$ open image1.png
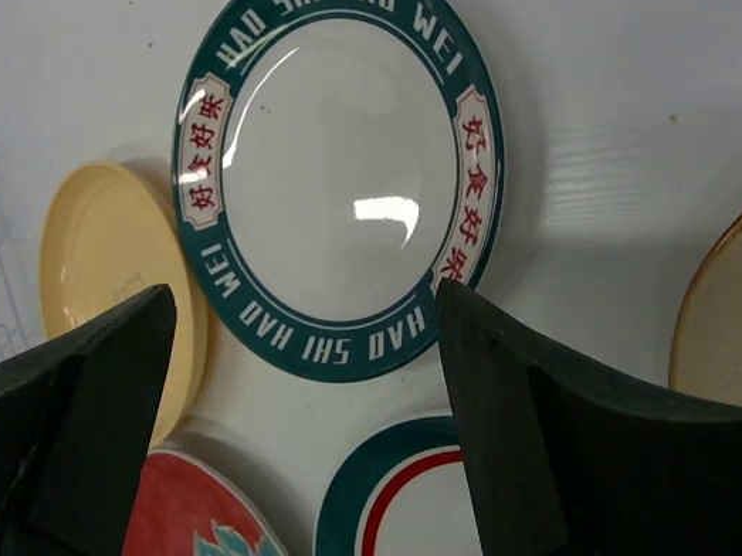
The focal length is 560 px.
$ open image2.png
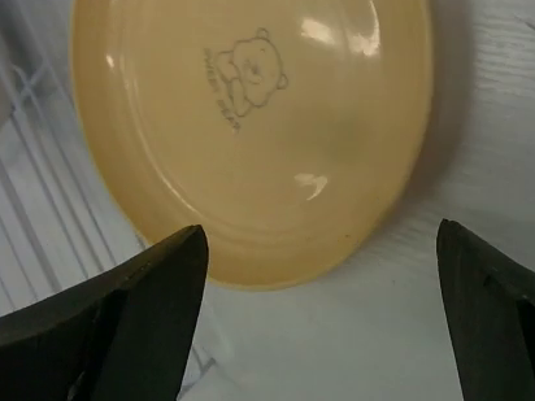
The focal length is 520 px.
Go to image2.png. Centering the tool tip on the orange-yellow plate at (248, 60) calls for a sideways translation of 0.04 m left.
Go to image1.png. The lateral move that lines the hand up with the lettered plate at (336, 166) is 0.01 m right.
